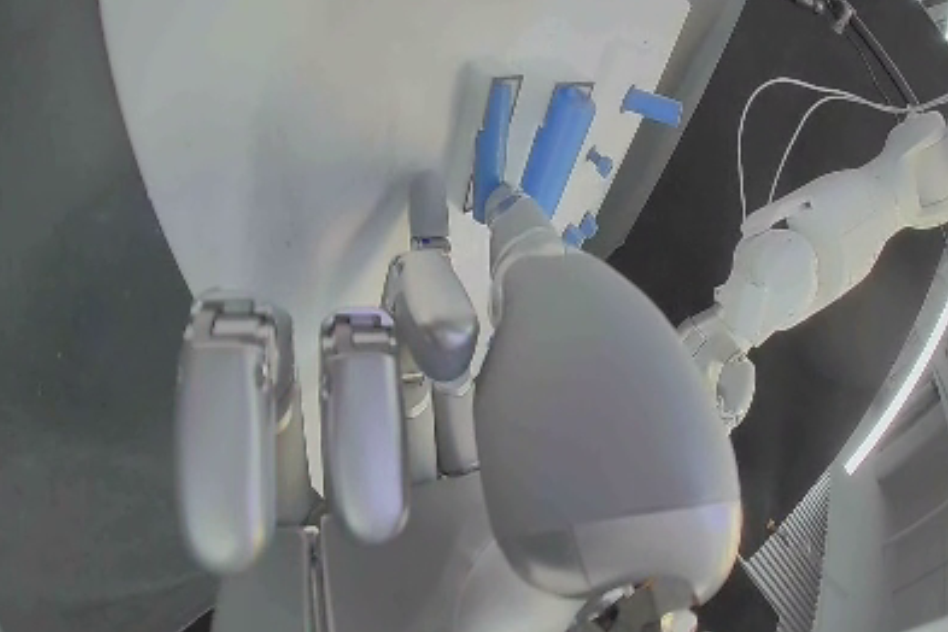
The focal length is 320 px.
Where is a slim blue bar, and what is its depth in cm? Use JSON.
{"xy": [570, 114], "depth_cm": 13.8}
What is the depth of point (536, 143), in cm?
15.0
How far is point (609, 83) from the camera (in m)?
0.20
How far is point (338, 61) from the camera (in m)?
0.08
